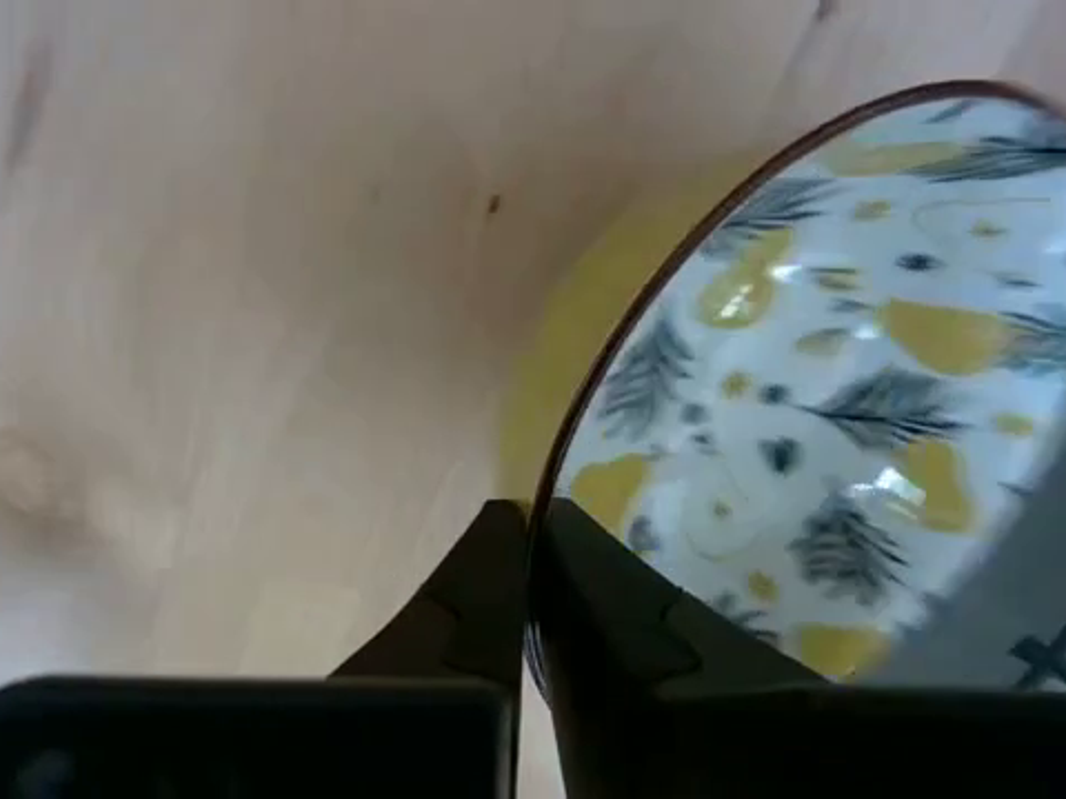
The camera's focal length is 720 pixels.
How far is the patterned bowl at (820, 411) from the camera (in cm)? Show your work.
Physical size ≈ 10.0 cm
Edges: (647, 211), (1046, 460)
Apparent size = √((1046 - 647)² + (460 - 211)²) = 470 px
Depth = focal length · physical size / apparent size = 720 · 10.0 / 470 = 15.3 cm
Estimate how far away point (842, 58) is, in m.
0.145
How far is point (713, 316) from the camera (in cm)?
15.4
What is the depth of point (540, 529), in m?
0.092
